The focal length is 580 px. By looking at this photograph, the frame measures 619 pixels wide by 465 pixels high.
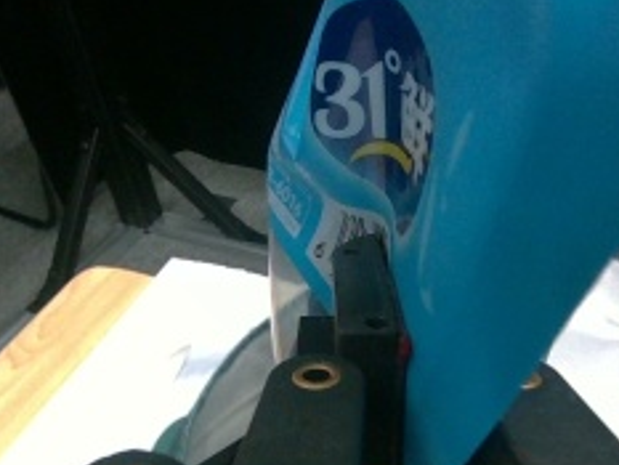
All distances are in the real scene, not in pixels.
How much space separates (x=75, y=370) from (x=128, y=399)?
0.219 ft

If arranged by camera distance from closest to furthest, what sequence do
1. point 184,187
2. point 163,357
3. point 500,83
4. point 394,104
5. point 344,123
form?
1. point 500,83
2. point 394,104
3. point 344,123
4. point 163,357
5. point 184,187

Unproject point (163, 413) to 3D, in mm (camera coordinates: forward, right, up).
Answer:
(366, -93, -116)

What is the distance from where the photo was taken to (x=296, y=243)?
0.524 ft

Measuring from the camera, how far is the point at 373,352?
0.256 ft

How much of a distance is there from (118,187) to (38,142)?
8.13 inches

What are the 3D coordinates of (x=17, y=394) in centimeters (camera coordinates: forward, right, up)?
(40.8, -20.6, -11.5)

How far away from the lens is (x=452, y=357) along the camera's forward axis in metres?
0.065

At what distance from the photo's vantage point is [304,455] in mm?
59

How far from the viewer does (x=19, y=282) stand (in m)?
1.408

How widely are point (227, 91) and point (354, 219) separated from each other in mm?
1241

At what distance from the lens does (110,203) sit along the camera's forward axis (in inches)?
62.56

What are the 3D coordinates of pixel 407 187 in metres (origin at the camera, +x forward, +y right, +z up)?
(0.098, 0.017, 0.008)

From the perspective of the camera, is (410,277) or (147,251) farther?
(147,251)

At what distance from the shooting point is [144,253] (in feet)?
4.719

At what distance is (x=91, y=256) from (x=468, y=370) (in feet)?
4.870

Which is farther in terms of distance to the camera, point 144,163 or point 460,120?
point 144,163

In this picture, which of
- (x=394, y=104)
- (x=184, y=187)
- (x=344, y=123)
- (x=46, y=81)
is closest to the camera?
(x=394, y=104)

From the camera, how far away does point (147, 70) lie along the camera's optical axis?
135.8 cm

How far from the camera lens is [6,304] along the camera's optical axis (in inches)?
53.48

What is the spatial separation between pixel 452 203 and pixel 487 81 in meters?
0.014

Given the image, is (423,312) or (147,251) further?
(147,251)
